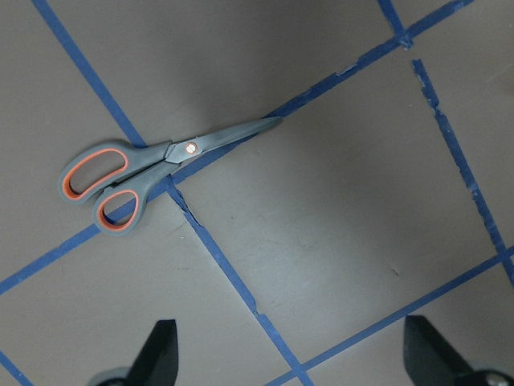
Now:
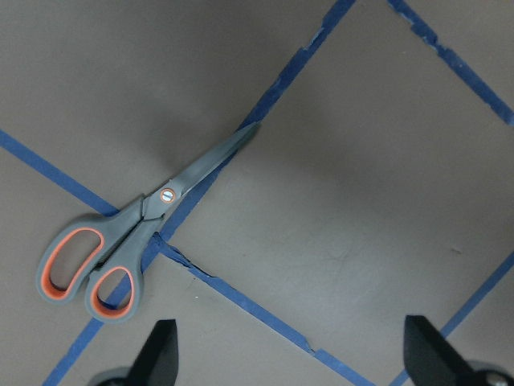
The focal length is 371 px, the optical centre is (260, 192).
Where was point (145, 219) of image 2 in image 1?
[166, 161]
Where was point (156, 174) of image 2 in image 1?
[188, 128]
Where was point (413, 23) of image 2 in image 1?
[424, 86]
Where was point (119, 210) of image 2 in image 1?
[147, 146]
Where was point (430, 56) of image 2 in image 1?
[428, 115]
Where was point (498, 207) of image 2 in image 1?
[438, 249]
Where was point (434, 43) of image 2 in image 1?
[435, 107]
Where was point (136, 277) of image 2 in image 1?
[141, 204]
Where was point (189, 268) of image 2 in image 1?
[184, 212]
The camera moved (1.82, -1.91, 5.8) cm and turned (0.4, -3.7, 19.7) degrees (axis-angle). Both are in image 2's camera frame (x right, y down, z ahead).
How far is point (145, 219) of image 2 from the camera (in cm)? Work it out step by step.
Match in image 1: (166, 161)
Lens distortion: small
With the camera's turn undone = (166, 161) rotated by (-0.4, 3.7, -19.7) degrees = (186, 193)
Shift in x = 186 - 145 = 41 px
Pixels from centre = 186 - 260 = -74 px
Depth = (focal length * move right - pixels from centre * move ahead) / shift = (371 * 1.82 - (-74) * 5.8) / 41 = (675.22 - (-429.2)) / 41 = 1104.42 / 41 = 26.9 cm
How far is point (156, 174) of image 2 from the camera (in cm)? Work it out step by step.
Match in image 1: (188, 128)
Lens distortion: small
With the camera's turn undone = (188, 128) rotated by (-0.4, 3.7, -19.7) degrees = (196, 155)
Shift in x = 196 - 156 = 40 px
Pixels from centre = 196 - 260 = -64 px
Depth = (focal length * move right - pixels from centre * move ahead) / shift = (371 * 1.82 - (-64) * 5.8) / 40 = (675.22 - (-371.2)) / 40 = 1046.42 / 40 = 26.2 cm
